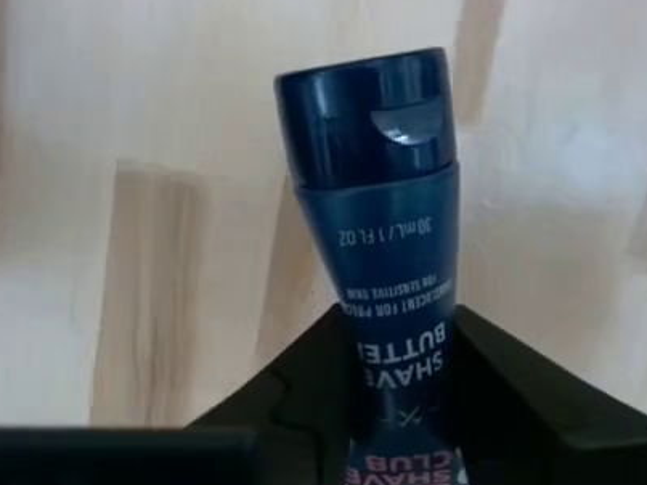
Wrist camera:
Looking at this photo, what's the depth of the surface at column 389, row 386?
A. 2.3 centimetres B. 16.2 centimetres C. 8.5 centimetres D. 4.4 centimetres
C. 8.5 centimetres
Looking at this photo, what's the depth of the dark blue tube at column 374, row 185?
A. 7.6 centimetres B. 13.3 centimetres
A. 7.6 centimetres
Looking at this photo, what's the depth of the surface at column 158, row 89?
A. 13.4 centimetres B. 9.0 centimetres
A. 13.4 centimetres
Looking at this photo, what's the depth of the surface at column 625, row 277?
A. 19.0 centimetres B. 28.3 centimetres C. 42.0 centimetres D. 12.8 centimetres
D. 12.8 centimetres
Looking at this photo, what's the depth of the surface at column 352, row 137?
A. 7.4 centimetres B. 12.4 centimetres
A. 7.4 centimetres
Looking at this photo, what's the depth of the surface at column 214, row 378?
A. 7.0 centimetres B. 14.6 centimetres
B. 14.6 centimetres
